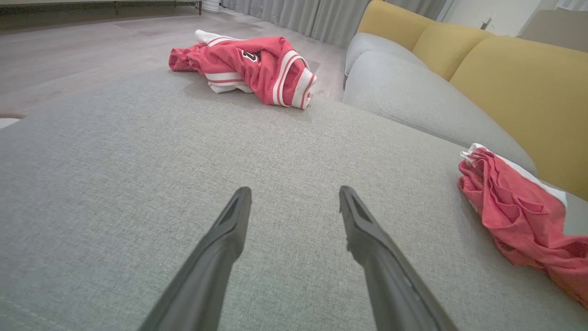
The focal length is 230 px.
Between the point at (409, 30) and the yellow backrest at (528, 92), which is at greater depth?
the point at (409, 30)
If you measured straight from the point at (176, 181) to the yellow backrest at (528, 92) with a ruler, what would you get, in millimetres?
1206 mm
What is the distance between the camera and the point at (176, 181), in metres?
0.194 m
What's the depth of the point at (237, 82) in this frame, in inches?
12.7 in
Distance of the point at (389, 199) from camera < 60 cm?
yes
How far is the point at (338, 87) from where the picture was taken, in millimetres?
1775 mm
